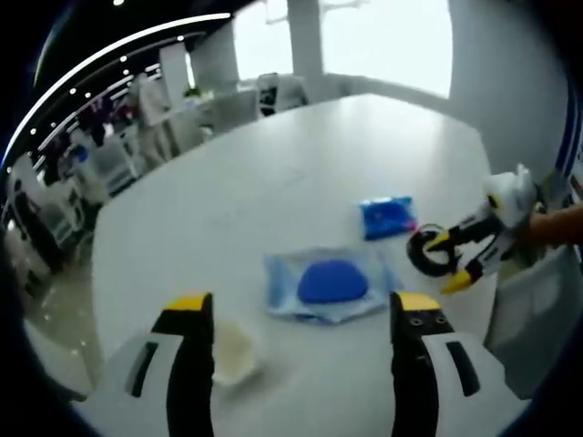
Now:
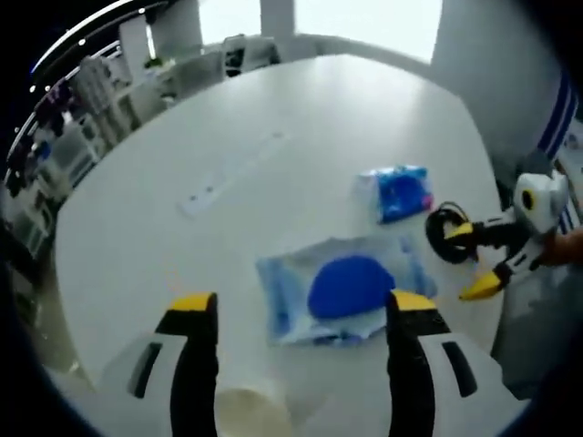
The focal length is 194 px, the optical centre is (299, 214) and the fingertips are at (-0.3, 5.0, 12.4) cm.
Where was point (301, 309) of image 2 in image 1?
[291, 294]
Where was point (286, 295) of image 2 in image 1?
[281, 282]
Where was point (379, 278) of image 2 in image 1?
[355, 277]
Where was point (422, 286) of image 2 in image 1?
[391, 286]
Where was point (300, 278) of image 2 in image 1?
[293, 272]
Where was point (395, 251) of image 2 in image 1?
[371, 259]
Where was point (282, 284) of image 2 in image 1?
[280, 274]
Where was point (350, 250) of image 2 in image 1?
[334, 256]
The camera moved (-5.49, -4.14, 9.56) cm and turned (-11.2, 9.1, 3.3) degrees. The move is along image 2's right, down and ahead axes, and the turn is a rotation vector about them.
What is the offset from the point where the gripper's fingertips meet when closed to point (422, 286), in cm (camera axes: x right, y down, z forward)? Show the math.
Match in image 1: (391, 286)
Lens distortion: too large to triangulate
Estimated depth ≈ 20.2 cm
Right of the camera ≈ 16.0 cm
Down from the camera ≈ 9.3 cm
Offset = (right, down, depth) − fingertips = (16.0, 9.3, 20.2) − (-0.3, 5.0, 12.4) = (16.3, 4.3, 7.8) cm
If I closed now, would that point be between the fingertips? no
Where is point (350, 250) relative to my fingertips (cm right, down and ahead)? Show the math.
Match in image 1: (334, 256)
Lens distortion: small
Without the rotation = (334, 256) rotated by (11.2, -9.1, -3.3) degrees = (304, 216)
Shift in x = 304 − 350 = -46 px
Pixels from centre = 304 − 299 = 5 px
Depth = (focal length × move right − pixels from centre × move ahead) / shift = (194 × (-5.49) − 5 × 9.56) / (-46) = (-1065.06 − 47.8) / (-46) = -1112.86 / (-46) = 24.2 cm
Right of the camera ≈ 6.6 cm
Down from the camera ≈ 4.7 cm
Offset = (right, down, depth) − fingertips = (6.6, 4.7, 24.2) − (-0.3, 5.0, 12.4) = (6.9, -0.3, 11.8) cm
If I closed now, would that point be between the fingertips? no
